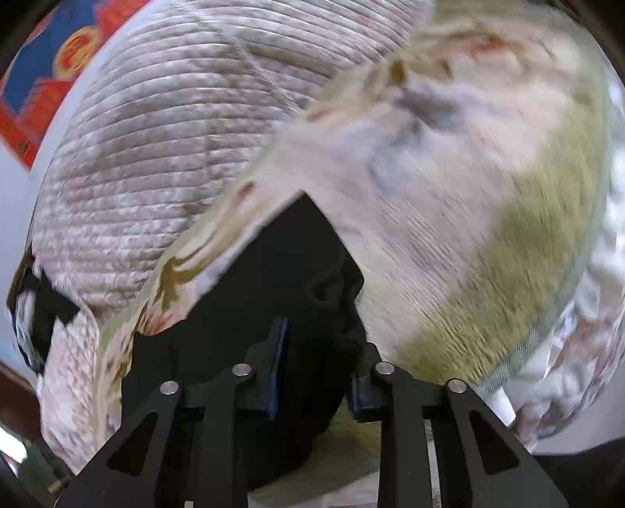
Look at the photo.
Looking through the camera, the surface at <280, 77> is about 398 millimetres away.
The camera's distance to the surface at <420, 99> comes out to 193 millimetres.
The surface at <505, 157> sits 102 millimetres from the camera.
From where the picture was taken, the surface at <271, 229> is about 204 millimetres away.
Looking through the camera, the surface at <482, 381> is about 77 millimetres away.
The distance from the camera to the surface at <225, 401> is 59 millimetres.
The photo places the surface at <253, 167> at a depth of 393 millimetres.
